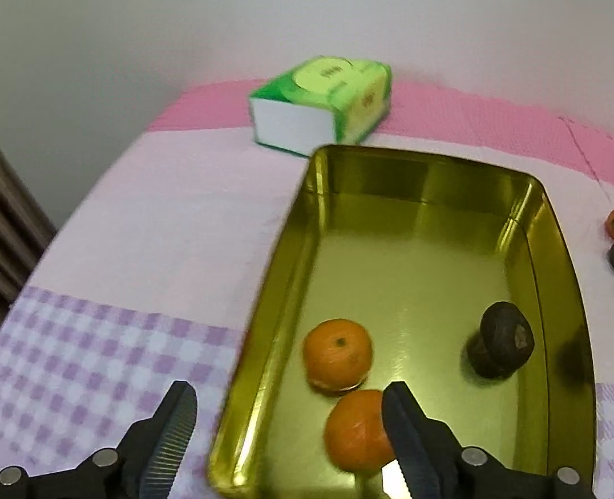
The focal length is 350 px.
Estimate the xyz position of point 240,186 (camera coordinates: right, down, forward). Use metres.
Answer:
(-0.059, -0.058, 0.310)

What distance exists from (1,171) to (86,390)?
3.029 feet

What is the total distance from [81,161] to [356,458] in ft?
2.717

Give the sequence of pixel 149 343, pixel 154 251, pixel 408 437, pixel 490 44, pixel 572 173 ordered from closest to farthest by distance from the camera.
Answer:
pixel 408 437, pixel 149 343, pixel 154 251, pixel 572 173, pixel 490 44

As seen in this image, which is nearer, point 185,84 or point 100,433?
point 100,433

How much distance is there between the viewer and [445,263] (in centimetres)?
23.3

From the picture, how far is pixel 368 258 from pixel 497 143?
0.232 m

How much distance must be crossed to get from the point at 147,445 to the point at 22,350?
24.4 cm

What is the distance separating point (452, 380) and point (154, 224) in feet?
0.859

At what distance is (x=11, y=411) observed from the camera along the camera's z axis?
17.7 centimetres

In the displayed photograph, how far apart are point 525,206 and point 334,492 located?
24.6 centimetres

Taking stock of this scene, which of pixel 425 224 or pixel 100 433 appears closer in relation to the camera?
pixel 100 433

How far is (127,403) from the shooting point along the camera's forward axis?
0.183 meters

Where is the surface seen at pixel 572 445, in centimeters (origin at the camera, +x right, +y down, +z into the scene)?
(15.1, 10.1, 13.1)

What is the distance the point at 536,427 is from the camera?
15.3cm

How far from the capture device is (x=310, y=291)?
0.226 metres

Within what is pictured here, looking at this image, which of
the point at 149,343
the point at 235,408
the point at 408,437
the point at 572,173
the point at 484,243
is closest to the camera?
the point at 408,437

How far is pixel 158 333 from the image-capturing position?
0.214 meters

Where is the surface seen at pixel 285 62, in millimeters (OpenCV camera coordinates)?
(-28, -273, 459)

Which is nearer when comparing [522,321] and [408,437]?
[408,437]

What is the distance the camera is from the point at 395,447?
9.0 cm

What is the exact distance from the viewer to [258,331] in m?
0.172

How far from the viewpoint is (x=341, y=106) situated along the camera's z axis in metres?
0.280
